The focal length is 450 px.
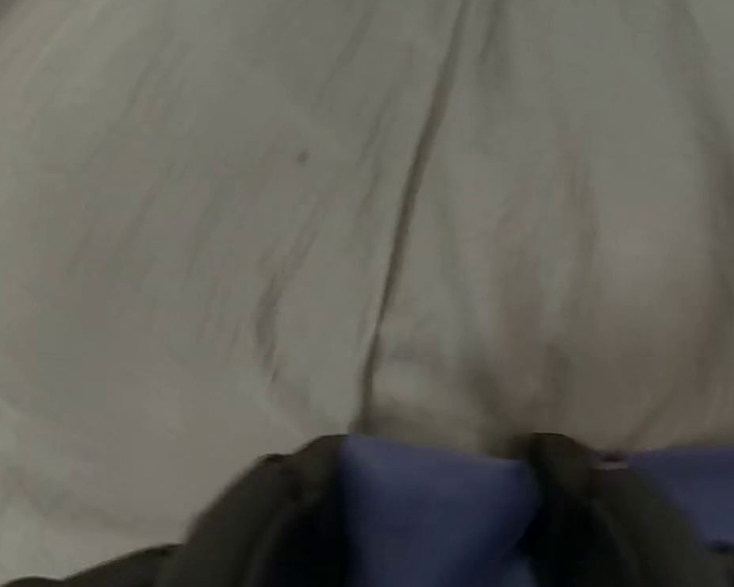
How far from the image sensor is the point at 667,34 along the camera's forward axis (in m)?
0.12

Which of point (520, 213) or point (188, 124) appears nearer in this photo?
point (520, 213)

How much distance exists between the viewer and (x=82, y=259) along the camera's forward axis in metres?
0.14

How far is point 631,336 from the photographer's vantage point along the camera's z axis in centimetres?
10.0

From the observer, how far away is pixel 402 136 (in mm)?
128

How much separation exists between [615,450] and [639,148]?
0.290 ft

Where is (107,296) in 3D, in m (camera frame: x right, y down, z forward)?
(-0.083, 0.002, 0.131)

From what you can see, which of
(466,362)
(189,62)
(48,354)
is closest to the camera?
(466,362)

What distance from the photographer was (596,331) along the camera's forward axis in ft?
0.33

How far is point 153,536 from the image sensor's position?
4.19 inches

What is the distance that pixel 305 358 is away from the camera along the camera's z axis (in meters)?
0.11

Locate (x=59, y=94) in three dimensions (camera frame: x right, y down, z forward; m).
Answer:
(-0.152, -0.090, 0.173)

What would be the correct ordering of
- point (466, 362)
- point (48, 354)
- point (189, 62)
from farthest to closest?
point (189, 62) > point (48, 354) > point (466, 362)

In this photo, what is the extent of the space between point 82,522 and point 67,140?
146 mm

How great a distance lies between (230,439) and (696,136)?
0.17 meters

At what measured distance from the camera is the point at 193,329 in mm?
122

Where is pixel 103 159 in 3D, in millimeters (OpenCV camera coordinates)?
(-102, -48, 151)

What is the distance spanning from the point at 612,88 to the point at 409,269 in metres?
0.09

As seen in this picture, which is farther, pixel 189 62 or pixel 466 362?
pixel 189 62

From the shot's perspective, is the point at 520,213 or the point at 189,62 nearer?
the point at 520,213

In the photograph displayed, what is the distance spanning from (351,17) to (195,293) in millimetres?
114

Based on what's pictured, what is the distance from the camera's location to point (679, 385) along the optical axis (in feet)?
0.31

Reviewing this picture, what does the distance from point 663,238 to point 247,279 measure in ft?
0.38
